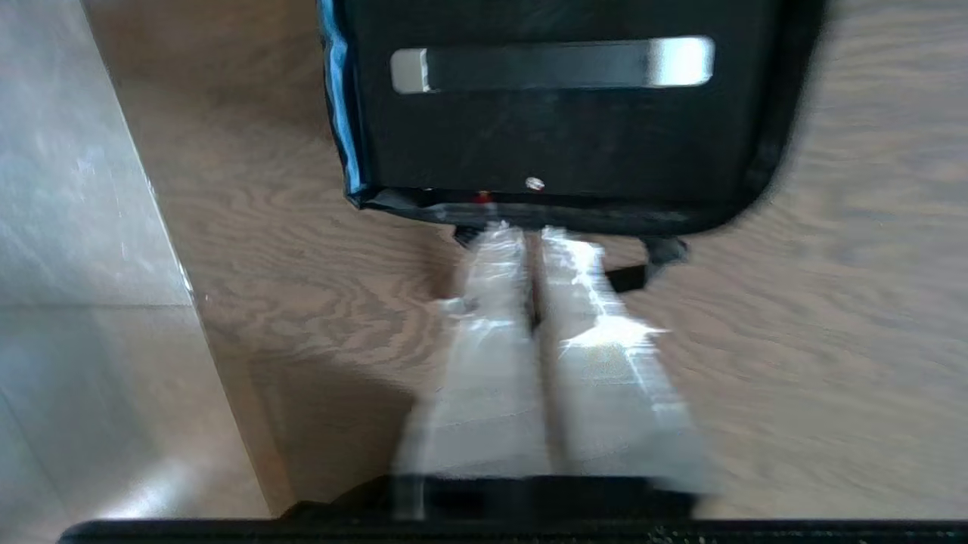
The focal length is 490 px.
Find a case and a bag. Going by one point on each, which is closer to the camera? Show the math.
Case: pixel (552, 136), depth ≈ 31.9 cm
Bag: pixel (763, 150), depth ≈ 28.0 cm
Depths: 28.0 < 31.9
Answer: bag
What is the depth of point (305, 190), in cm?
57.8
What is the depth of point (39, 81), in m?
0.65
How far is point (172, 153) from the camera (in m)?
0.62
